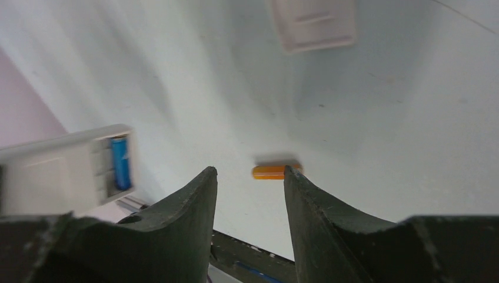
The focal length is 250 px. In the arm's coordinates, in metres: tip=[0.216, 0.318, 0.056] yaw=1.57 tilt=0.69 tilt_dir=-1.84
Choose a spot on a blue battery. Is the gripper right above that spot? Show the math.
Blue battery: at (118, 141)
Going straight down, the gripper lands at: (284, 139)
Offset right in the picture ≈ -0.088 m
Offset up in the picture ≈ 0.000 m
Picture right, in the arm's axes = (cos(yaw), sin(yaw)) = (cos(1.57), sin(1.57)) = (0.001, 1.000)
Picture up, in the arm's axes = (-sin(yaw), cos(yaw)) = (-1.000, 0.001)
Move = offset right × picture right + offset up × picture up = -0.088 × (0.001, 1.000) + 0.000 × (-1.000, 0.001) = (0.000, -0.088) m
Target = tip + move = (0.216, 0.318) + (0.000, -0.088) = (0.216, 0.230) m
Distance to move = √(0.000² + (-0.088)²) = 0.088 m
Lined up (within 0.02 m)? 0.088 ≥ 0.02, so no
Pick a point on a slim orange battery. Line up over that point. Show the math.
Slim orange battery: at (264, 172)
Going straight down, the gripper lands at: (284, 139)
Offset right in the picture ≈ -0.014 m
Offset up in the picture ≈ -0.039 m
Picture right, in the arm's axes = (cos(yaw), sin(yaw)) = (cos(1.57), sin(1.57)) = (0.001, 1.000)
Picture up, in the arm's axes = (-sin(yaw), cos(yaw)) = (-1.000, 0.001)
Move = offset right × picture right + offset up × picture up = -0.014 × (0.001, 1.000) + (-0.039) × (-1.000, 0.001) = (0.039, -0.014) m
Target = tip + move = (0.216, 0.318) + (0.039, -0.014) = (0.255, 0.304) m
Distance to move = √(0.039² + (-0.014)²) = 0.041 m
Lined up already (within 0.02 m)? 0.041 ≥ 0.02, so no
